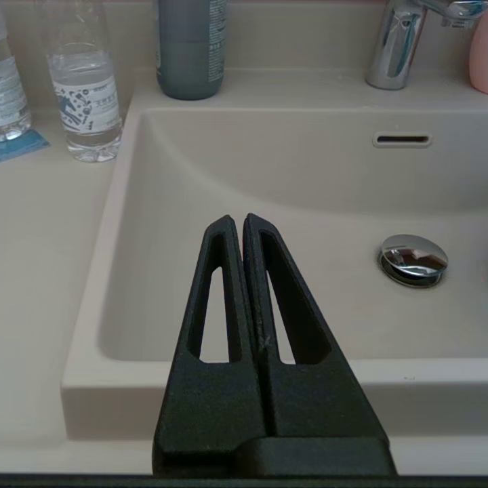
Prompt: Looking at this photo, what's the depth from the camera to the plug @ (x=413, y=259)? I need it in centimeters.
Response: In camera coordinates, the plug @ (x=413, y=259) has a depth of 44.9 cm.

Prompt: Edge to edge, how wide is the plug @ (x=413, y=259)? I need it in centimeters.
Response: The plug @ (x=413, y=259) is roughly 6.5 cm across.

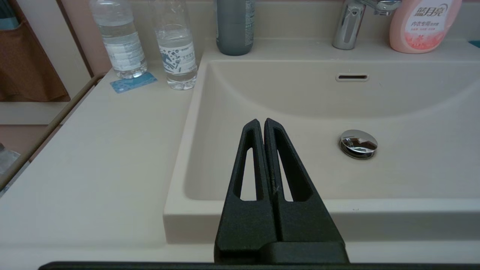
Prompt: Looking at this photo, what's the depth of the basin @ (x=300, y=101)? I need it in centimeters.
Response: In camera coordinates, the basin @ (x=300, y=101) has a depth of 49.7 cm.

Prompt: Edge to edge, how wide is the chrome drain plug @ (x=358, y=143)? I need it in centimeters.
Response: The chrome drain plug @ (x=358, y=143) is roughly 6.5 cm across.

